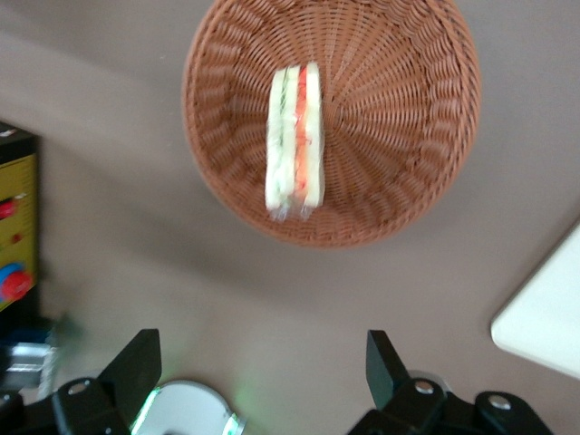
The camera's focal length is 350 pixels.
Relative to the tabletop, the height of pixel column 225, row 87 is 1.7 centimetres.
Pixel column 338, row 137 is 1.6 centimetres above the tabletop.
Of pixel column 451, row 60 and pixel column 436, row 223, pixel column 451, row 60 is higher.
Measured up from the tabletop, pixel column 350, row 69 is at 1.5 centimetres.
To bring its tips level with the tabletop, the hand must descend 29.4 centimetres.
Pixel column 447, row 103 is 3.4 centimetres above the tabletop.
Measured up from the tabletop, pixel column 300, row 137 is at 9.0 centimetres.
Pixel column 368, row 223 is 4.3 centimetres above the tabletop.
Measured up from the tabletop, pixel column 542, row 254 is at 0.0 centimetres.
